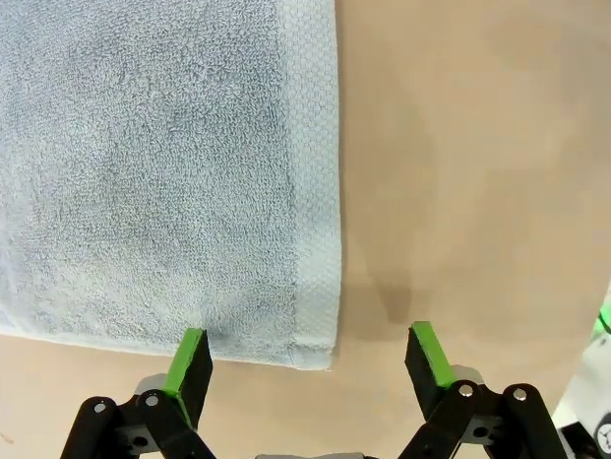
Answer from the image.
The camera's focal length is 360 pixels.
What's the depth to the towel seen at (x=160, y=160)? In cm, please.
12.6 cm

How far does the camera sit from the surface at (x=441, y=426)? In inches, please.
3.1 in

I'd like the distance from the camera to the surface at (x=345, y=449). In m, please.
0.189 m

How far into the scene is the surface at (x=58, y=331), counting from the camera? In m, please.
0.160 m

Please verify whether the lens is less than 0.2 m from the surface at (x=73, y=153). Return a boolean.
true

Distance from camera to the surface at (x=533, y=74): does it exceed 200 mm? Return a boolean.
false

